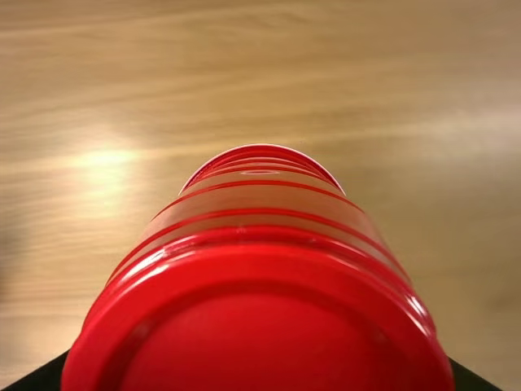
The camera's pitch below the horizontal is 75 degrees.
